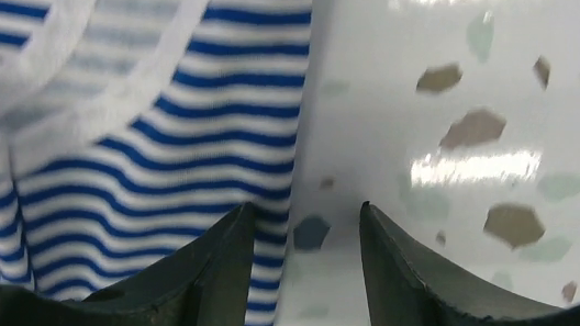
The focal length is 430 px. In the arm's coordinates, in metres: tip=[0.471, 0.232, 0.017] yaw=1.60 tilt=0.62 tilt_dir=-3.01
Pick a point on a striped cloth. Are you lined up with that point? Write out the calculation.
Striped cloth: at (92, 190)
Going straight down, the gripper lands at: (306, 212)
Error right in the picture ≈ -0.076 m
Error up in the picture ≈ 0.007 m
Picture right, in the arm's axes = (cos(yaw), sin(yaw)) = (cos(1.60), sin(1.60)) = (-0.029, 1.000)
Picture up, in the arm's axes = (-sin(yaw), cos(yaw)) = (-1.000, -0.029)
Move = error right · picture right + error up · picture up = -0.076 · (-0.029, 1.000) + 0.007 · (-1.000, -0.029) = (-0.005, -0.076) m
Goal = tip + move = (0.471, 0.232) + (-0.005, -0.076) = (0.466, 0.156) m
Length of the move = √((-0.005)² + (-0.076)²) = 0.076 m
Lined up (within 0.02 m)? 0.076 ≥ 0.02, so no
